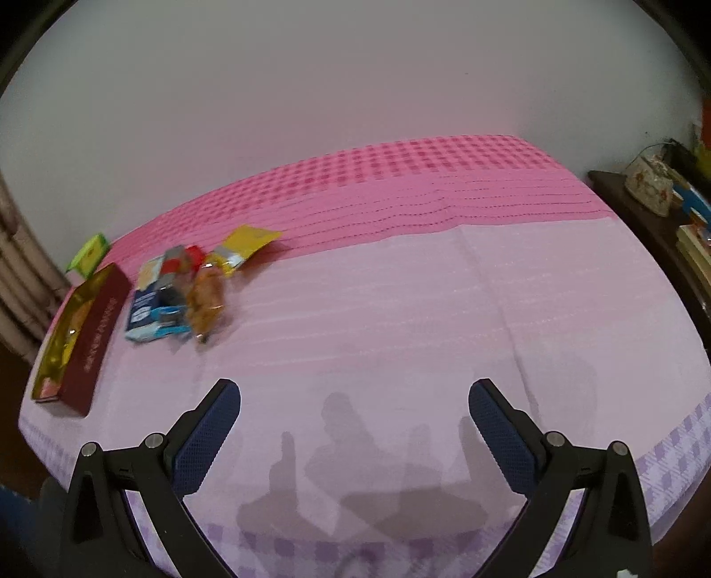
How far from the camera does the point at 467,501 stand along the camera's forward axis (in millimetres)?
108

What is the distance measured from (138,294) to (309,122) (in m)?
0.393

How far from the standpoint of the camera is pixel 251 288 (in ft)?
0.830

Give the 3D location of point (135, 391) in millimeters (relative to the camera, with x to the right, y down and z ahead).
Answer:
(-222, 90, 200)

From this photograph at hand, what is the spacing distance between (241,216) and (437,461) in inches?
14.99

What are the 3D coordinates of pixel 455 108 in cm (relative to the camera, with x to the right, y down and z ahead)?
(18.5, -35.3, 38.2)

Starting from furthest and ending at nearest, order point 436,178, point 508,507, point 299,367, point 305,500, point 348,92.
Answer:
point 348,92, point 436,178, point 299,367, point 305,500, point 508,507

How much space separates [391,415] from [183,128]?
58.7 cm

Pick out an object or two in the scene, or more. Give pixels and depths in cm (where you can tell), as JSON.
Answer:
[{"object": "tin", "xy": [96, 329]}, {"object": "yellow packet", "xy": [247, 242], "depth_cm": 26.9}, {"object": "patterned pot", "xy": [649, 186]}, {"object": "cloth", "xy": [445, 311], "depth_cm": 19.1}]

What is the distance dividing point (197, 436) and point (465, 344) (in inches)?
6.35

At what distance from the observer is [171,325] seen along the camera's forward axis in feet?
0.732

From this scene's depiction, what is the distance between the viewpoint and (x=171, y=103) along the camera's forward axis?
330 millimetres

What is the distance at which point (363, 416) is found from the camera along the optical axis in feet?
0.510

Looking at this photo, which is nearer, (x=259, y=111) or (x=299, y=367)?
(x=299, y=367)

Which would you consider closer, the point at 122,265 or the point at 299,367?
the point at 299,367

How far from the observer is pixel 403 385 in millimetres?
163

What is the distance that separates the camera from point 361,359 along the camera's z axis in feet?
0.594

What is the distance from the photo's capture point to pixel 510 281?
0.638 feet
